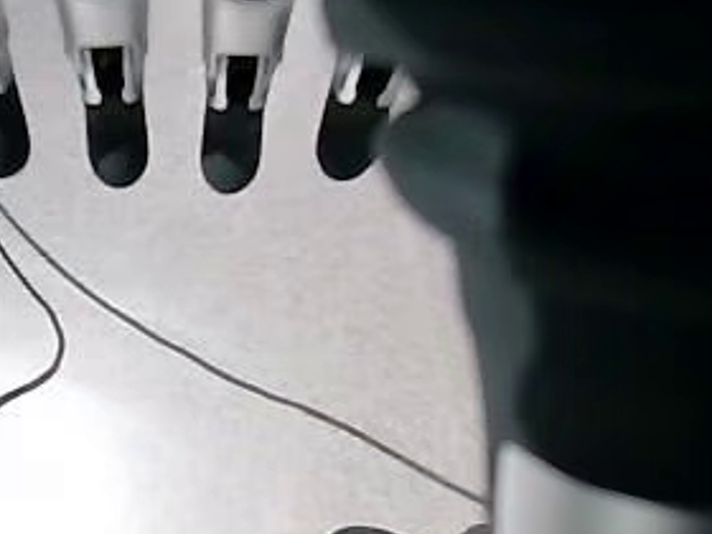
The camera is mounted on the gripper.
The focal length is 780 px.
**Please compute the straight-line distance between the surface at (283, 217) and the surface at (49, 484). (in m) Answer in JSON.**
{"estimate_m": 0.305}

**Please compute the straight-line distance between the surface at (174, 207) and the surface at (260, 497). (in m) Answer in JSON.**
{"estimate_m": 0.274}

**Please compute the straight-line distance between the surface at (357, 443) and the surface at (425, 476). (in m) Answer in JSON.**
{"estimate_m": 0.057}

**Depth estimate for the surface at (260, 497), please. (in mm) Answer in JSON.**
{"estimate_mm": 594}

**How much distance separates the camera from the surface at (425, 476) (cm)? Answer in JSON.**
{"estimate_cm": 61.1}

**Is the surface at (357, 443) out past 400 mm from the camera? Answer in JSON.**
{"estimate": true}

